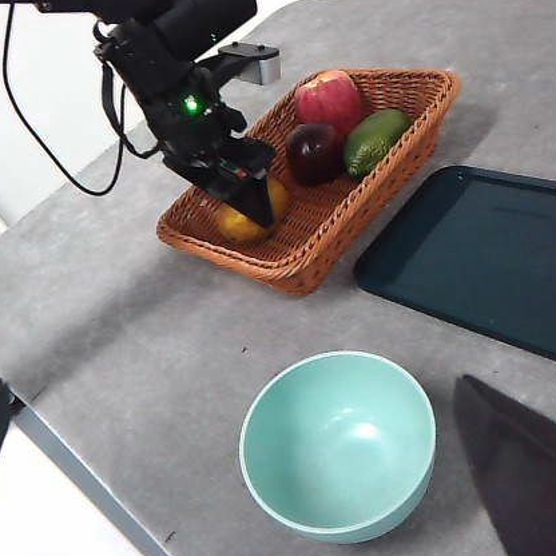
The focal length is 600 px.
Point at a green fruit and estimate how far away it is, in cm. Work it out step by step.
Location: (377, 138)
Endpoints: (345, 169), (399, 110)
Size in the image = sqrt((399 - 345)^2 + (169 - 110)^2) = 80 px
Real size: about 7.6 cm
Depth = focal length * real size / size in the image = 600 * 7.6 / 80 = 57.0 cm
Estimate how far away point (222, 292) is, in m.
0.581
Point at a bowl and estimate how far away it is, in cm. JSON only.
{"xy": [340, 445], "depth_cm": 40.2}
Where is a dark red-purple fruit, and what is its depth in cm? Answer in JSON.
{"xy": [314, 150], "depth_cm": 59.2}
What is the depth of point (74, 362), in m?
0.591
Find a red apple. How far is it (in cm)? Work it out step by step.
Location: (332, 100)
Endpoints: (307, 123), (354, 85)
Size in the image = sqrt((354 - 307)^2 + (123 - 85)^2) = 60 px
Real size: about 6.1 cm
Depth = focal length * real size / size in the image = 600 * 6.1 / 60 = 61.0 cm
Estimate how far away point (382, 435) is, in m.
0.391
